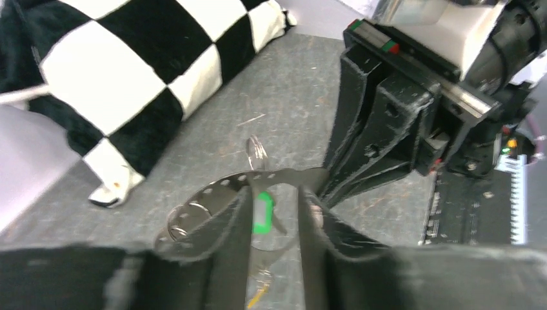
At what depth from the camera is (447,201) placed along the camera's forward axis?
46.1cm

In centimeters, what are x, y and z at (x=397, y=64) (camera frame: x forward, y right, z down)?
(13.0, 5.6, -4.3)

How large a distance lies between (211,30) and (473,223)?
608mm

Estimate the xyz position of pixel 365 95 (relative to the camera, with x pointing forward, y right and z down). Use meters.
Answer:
(0.145, 0.046, -0.032)

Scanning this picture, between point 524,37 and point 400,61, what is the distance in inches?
2.78

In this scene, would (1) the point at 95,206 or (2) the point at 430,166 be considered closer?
(2) the point at 430,166

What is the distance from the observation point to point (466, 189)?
471 millimetres

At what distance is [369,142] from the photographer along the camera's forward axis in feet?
0.520

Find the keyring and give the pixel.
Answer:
(220, 186)

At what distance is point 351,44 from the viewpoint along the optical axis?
0.146m

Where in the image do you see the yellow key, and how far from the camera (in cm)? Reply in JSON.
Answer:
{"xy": [258, 296], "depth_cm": 40.8}

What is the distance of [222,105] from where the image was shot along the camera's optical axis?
26.60 inches

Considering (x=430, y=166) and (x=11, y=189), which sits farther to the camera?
(x=11, y=189)

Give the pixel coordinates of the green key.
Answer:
(262, 212)

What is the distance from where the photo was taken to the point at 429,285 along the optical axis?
0.035m

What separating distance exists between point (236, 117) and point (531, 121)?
59.8cm

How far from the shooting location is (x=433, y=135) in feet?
0.513

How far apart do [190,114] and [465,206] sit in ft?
1.819

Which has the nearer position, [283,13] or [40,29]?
[40,29]

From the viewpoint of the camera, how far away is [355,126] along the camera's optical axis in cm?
16.4
